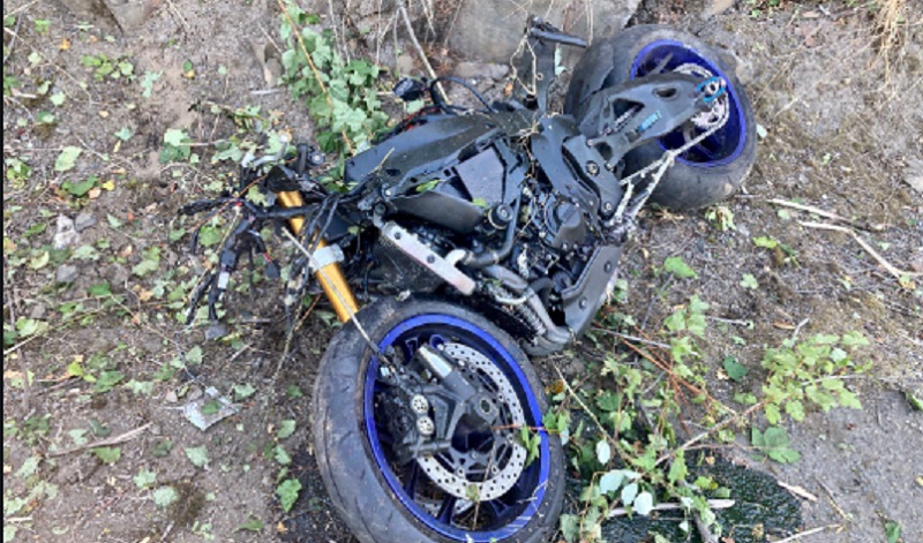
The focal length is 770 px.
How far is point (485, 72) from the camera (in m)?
4.797
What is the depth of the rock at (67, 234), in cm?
386.5
